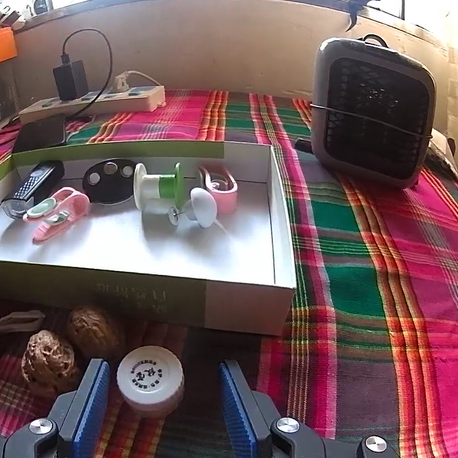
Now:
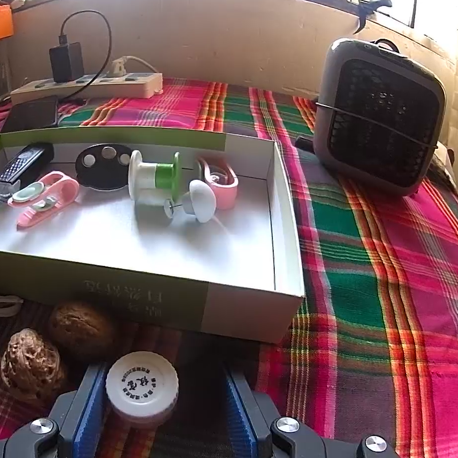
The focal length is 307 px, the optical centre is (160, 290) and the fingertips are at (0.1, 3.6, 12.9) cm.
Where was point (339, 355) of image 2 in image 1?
[339, 344]
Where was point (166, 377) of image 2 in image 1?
[171, 368]
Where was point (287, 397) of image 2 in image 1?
[289, 385]
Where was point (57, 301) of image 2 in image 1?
[72, 304]
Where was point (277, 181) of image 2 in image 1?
[274, 184]
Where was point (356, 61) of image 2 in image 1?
[344, 60]
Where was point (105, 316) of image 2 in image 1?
[114, 317]
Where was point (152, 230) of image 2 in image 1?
[159, 237]
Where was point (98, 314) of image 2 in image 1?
[108, 315]
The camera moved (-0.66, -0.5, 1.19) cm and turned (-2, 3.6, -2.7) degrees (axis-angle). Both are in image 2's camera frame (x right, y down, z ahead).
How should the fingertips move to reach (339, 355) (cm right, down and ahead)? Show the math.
In image 1: (339, 344)
Lens distortion: large, but it mostly cancels out here
Without the rotation = (339, 344) rotated by (2, -3.6, 2.7) degrees = (311, 339)
Parallax in x = 311 − 339 = -28 px
Pixels from centre = 311 − 160 = 151 px
Depth = (focal length × move right − pixels from centre × move ahead) / parallax = (307 × (-0.66) − 151 × 1.19) / (-28) = (-202.62 − 179.69) / (-28) = -382.31 / (-28) = 13.7 cm
Right of the camera ≈ 9.3 cm
Down from the camera ≈ 3.4 cm
From the fingertips = (right, down, depth) − fingertips = (9.3, 3.4, 13.7) − (0.1, 3.6, 12.9) = (9.2, -0.2, 0.8) cm
Is that point where the fingertips would close? no
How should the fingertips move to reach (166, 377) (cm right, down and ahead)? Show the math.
In image 1: (171, 368)
Lens distortion: small
Without the rotation = (171, 368) rotated by (2, -3.6, 2.7) degrees = (148, 357)
Parallax in y = 357 − 377 = -20 px
Pixels from centre = 357 − 290 = 67 px
Depth = (focal length × move down − pixels from centre × move ahead) / parallax = (307 × (-0.5) − 67 × 1.19) / (-20) = (-153.5 − 79.73) / (-20) = -233.23 / (-20) = 11.7 cm
Right of the camera = (x − centre x) × depth / focal length = (166 − 160) × 11.7 / 307 = 0.2 cm
Down from the camera = (y − centre y) × depth / focal length = (377 − 290) × 11.7 / 307 = 3.3 cm
From the fingertips = (right, down, depth) − fingertips = (0.2, 3.3, 11.7) − (0.1, 3.6, 12.9) = (0.1, -0.3, -1.2) cm
Is that point where the fingertips would close? yes
